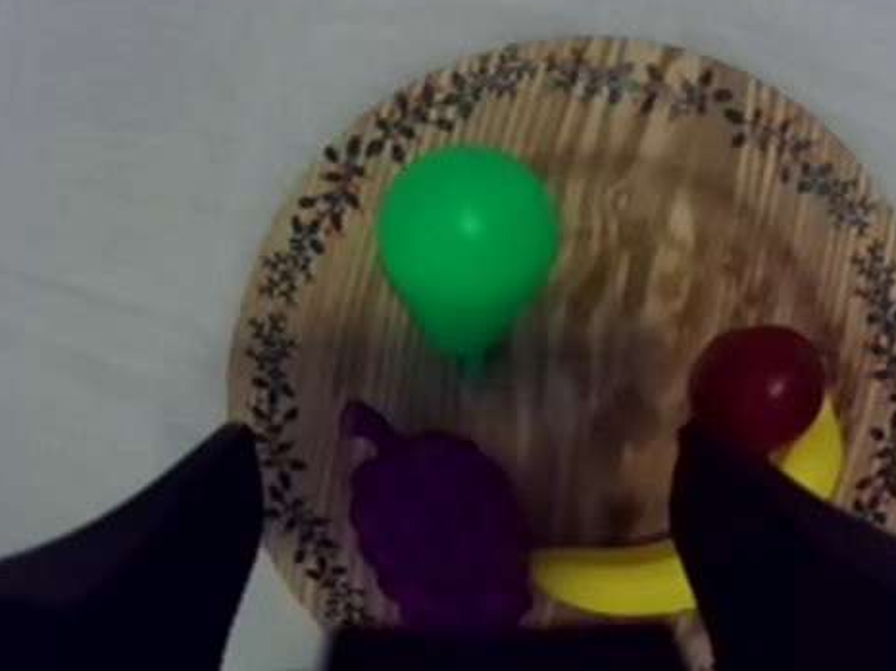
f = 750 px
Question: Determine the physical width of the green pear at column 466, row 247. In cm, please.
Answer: Just about 7.1 cm.

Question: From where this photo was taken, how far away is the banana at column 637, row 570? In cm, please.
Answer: The camera is 30.0 cm from the banana at column 637, row 570.

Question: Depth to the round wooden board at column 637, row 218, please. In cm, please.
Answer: Around 32.1 cm.

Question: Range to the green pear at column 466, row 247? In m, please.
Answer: That's 0.274 m.

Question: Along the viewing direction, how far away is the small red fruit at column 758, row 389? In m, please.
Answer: The camera is 0.278 m from the small red fruit at column 758, row 389.

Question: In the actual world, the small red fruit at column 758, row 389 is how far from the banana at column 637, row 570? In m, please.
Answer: My estimate is 0.093 m.

